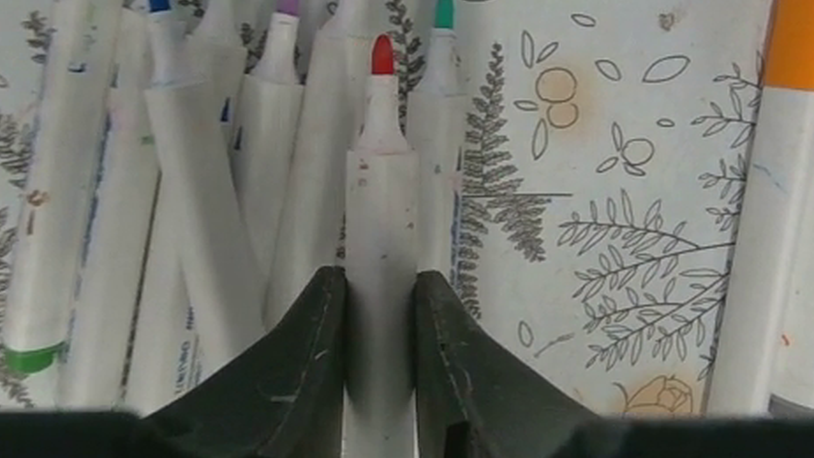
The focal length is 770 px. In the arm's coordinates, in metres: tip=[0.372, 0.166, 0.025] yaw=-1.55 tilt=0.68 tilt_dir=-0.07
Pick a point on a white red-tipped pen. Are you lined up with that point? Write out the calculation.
White red-tipped pen: at (381, 187)
Spot straight below the gripper: (382, 289)
Error right in the image ≈ -0.001 m
Error up in the image ≈ 0.022 m
Image right, in the arm's axes = (cos(yaw), sin(yaw)) = (cos(-1.55), sin(-1.55)) = (0.021, -1.000)
Image up, in the arm's axes = (-sin(yaw), cos(yaw)) = (1.000, 0.021)
Move = error right × image right + error up × image up = -0.001 × (0.021, -1.000) + 0.022 × (1.000, 0.021) = (0.022, 0.001) m
Target = tip + move = (0.372, 0.166) + (0.022, 0.001) = (0.394, 0.167) m
Distance to move = √(0.022² + 0.001²) = 0.022 m
Lined up (within 0.02 m)? 0.022 ≥ 0.02, so no
